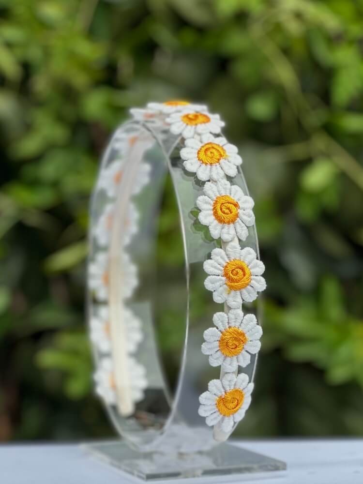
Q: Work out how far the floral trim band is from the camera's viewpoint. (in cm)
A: ~41.5 centimetres.
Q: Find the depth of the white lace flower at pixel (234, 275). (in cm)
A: ~41.5 centimetres.
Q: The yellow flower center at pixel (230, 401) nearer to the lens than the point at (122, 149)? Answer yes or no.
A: Yes.
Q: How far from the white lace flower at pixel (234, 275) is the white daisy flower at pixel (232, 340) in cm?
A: ~2.4 centimetres.
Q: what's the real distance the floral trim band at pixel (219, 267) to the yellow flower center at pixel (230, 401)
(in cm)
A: ~5.1 centimetres.
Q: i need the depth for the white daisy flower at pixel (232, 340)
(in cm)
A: ~41.6 centimetres.
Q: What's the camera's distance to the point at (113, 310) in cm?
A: ~54.5 centimetres.
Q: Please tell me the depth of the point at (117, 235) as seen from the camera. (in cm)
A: ~54.5 centimetres.
